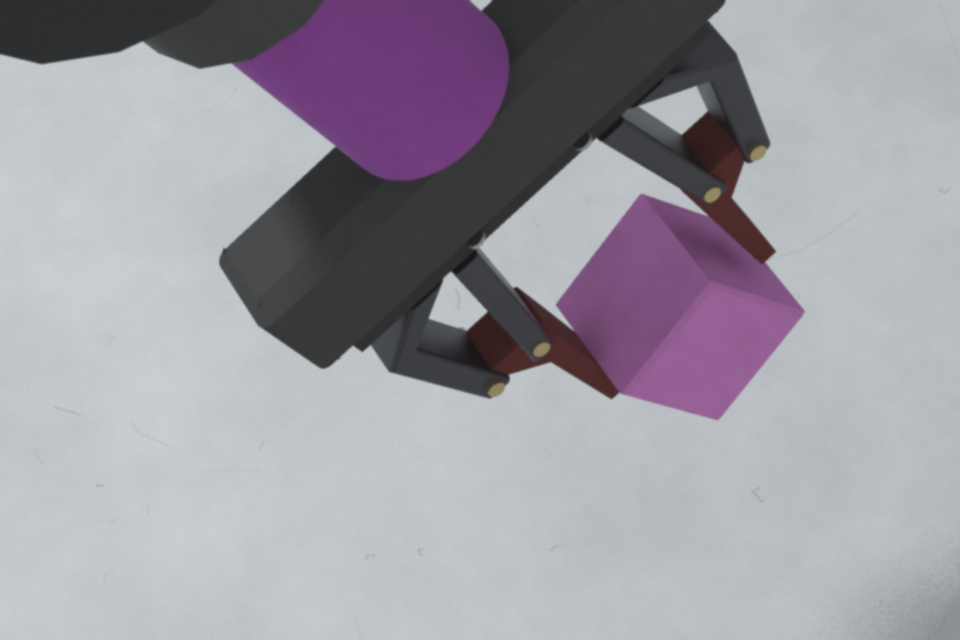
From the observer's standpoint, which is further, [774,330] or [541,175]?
[774,330]

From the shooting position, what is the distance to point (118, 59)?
3.504ft

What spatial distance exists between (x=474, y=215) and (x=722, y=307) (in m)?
0.087

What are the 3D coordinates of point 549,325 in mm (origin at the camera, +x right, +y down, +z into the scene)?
(17, 1, 788)

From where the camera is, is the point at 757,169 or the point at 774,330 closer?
the point at 774,330

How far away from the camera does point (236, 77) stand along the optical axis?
3.490 ft

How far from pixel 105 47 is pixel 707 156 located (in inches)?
7.92

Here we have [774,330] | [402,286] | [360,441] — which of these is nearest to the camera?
[402,286]

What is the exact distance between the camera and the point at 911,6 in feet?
3.519

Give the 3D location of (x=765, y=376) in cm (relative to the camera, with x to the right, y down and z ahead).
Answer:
(9.0, 1.8, 100.6)

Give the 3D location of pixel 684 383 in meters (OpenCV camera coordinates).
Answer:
(0.052, 0.016, 0.808)

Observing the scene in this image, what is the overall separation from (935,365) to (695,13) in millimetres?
308

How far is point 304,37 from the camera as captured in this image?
26.12 inches

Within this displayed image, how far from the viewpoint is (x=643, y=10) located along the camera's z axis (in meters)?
0.718

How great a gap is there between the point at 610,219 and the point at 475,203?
304 mm

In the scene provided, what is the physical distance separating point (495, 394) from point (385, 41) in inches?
5.46

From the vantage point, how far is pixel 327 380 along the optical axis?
1009 millimetres

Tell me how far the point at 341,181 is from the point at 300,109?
4.2 cm

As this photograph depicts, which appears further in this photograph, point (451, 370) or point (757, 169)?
point (757, 169)

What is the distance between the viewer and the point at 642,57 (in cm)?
72.8

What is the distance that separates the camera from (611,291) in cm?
81.0

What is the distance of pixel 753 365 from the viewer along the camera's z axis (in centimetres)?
81.6

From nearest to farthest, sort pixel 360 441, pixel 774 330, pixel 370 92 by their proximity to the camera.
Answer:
pixel 370 92 < pixel 774 330 < pixel 360 441
